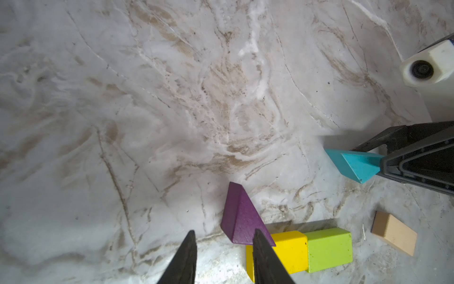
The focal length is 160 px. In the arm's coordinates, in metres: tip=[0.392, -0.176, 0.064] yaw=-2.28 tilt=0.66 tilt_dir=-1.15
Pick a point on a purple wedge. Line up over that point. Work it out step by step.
Purple wedge: at (241, 215)
Going straight down, the gripper lands at: (207, 213)
Offset right in the image ≈ 0.021 m
Offset up in the image ≈ 0.003 m
Image right, in the arm's axes = (cos(yaw), sin(yaw)) = (cos(-2.28), sin(-2.28)) = (-0.651, -0.759)
Image up, in the arm's axes = (-sin(yaw), cos(yaw)) = (0.759, -0.651)
Move = offset right × image right + offset up × image up = 0.021 × (-0.651, -0.759) + 0.003 × (0.759, -0.651) = (-0.011, -0.018) m
Target = tip + move = (0.392, -0.176) + (-0.011, -0.018) = (0.381, -0.194) m
Length of the move = √((-0.011)² + (-0.018)²) = 0.021 m
Already lined up (within 0.02 m)? 0.021 ≥ 0.02, so no
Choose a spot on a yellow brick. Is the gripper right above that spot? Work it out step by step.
Yellow brick: at (291, 251)
Going straight down, the gripper lands at: (207, 213)
Offset right in the image ≈ 0.077 m
Offset up in the image ≈ -0.035 m
Image right, in the arm's axes = (cos(yaw), sin(yaw)) = (cos(-2.28), sin(-2.28)) = (-0.651, -0.759)
Image up, in the arm's axes = (-sin(yaw), cos(yaw)) = (0.759, -0.651)
Move = offset right × image right + offset up × image up = 0.077 × (-0.651, -0.759) + (-0.035) × (0.759, -0.651) = (-0.077, -0.036) m
Target = tip + move = (0.392, -0.176) + (-0.077, -0.036) = (0.315, -0.212) m
Length of the move = √((-0.077)² + (-0.036)²) = 0.085 m
Lined up (within 0.02 m)? 0.085 ≥ 0.02, so no
